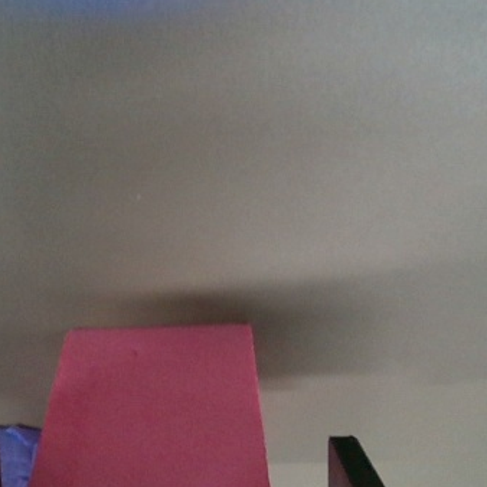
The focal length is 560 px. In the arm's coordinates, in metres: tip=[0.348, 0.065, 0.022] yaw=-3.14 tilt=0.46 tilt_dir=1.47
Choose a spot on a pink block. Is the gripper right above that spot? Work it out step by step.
Pink block: at (149, 484)
Spot straight below the gripper: (165, 444)
Offset right in the picture ≈ 0.000 m
Offset up in the picture ≈ 0.020 m, ignoring height (the point only appears below the landing spot because of the viewpoint)
Picture right, in the arm's axes = (cos(yaw), sin(yaw)) = (cos(-3.14), sin(-3.14)) = (-1.000, -0.002)
Picture up, in the arm's axes = (-sin(yaw), cos(yaw)) = (0.002, -1.000)
Move = offset right × picture right + offset up × picture up = 0.000 × (-1.000, -0.002) + 0.020 × (0.002, -1.000) = (0.000, -0.020) m
New position = tip + move = (0.348, 0.065) + (0.000, -0.020) = (0.348, 0.045) m
Distance to move = √(0.000² + (-0.020)²) = 0.02000 m
Lined up (within 0.02 m)? 0.02000 ≥ 0.02, so no
